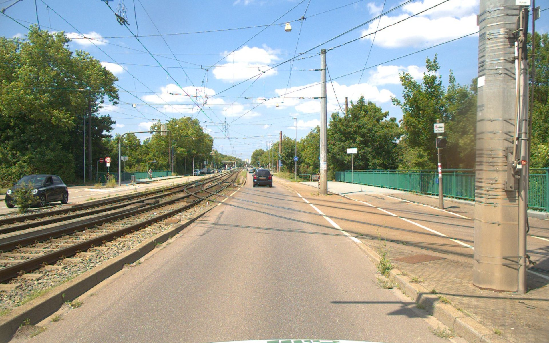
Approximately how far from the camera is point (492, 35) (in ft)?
19.0

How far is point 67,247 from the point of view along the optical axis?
32.1 ft

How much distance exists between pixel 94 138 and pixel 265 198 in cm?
4660

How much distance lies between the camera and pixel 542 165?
15850 mm

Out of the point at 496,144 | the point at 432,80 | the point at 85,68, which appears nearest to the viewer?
the point at 496,144

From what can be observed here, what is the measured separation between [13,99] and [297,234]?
48.7 m

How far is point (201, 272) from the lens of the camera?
22.5 feet

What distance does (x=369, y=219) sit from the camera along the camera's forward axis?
14592mm

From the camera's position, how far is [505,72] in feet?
18.8

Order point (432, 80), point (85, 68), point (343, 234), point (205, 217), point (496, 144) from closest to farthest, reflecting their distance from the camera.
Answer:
point (496, 144)
point (343, 234)
point (205, 217)
point (432, 80)
point (85, 68)

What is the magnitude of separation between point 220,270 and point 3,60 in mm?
57746

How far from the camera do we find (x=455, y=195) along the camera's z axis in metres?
23.1

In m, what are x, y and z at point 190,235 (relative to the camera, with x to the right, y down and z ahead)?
(-2.07, 1.49, 10.74)

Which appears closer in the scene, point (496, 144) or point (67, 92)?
point (496, 144)

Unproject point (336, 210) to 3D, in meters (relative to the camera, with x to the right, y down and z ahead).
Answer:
(2.16, 1.49, 17.24)

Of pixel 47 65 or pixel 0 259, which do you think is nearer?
pixel 0 259

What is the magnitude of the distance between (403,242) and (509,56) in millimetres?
5346

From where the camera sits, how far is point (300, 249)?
912 cm

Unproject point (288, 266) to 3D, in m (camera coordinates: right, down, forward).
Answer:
(0.15, 1.49, 7.39)

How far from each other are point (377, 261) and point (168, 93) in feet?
68.1

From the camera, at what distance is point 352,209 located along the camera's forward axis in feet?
58.6

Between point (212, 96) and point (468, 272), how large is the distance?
21.8 m

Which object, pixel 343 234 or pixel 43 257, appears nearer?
pixel 43 257
